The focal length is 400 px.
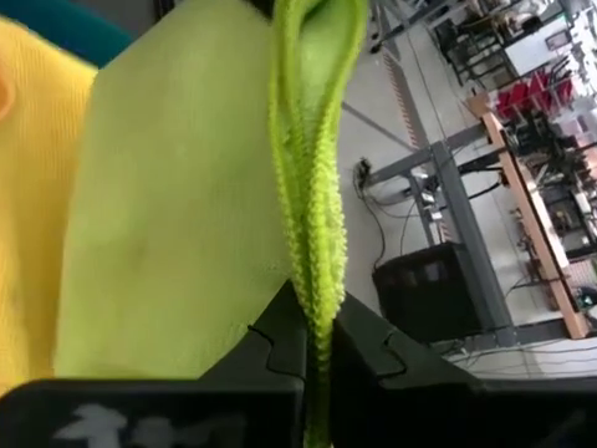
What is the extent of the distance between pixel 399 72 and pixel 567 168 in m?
1.826

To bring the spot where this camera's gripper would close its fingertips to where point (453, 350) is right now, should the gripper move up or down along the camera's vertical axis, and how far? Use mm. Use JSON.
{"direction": "down", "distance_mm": 718}

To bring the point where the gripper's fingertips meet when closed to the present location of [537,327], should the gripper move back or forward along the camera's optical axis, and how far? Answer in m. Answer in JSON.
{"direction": "forward", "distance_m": 2.191}

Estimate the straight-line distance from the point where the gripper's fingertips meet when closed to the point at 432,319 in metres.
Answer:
2.362

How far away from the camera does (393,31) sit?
380.3cm

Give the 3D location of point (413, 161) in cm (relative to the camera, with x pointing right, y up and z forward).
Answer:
(72.2, 39.8, 261.5)

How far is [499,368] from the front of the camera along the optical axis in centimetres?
278.7

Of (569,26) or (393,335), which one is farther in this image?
(569,26)

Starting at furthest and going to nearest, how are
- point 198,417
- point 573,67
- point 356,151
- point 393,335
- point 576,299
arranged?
point 573,67, point 356,151, point 576,299, point 393,335, point 198,417

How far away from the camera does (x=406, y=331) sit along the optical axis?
93.27 inches

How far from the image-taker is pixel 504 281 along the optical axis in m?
2.414

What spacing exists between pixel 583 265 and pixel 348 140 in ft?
5.313

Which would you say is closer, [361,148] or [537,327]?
[537,327]

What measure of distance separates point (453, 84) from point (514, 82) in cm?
51.6

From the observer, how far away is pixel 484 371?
110.60 inches

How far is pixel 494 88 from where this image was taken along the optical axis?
3809 millimetres

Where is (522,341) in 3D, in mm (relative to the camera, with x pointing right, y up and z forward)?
(1248, -657, 2327)

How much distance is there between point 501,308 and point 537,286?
30.5cm

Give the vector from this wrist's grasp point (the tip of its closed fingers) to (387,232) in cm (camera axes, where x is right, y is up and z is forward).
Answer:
(57.5, -3.4, 259.3)

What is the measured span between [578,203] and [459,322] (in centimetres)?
143.7

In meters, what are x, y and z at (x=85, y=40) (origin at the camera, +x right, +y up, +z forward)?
(-0.130, 0.112, 0.235)

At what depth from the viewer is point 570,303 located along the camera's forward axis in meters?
2.141

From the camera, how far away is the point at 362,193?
263.7cm

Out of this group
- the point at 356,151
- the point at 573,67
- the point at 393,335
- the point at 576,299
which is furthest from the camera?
the point at 573,67

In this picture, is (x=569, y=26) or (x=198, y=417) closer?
(x=198, y=417)

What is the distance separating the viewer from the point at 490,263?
233.1cm

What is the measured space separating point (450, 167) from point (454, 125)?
5.452 ft
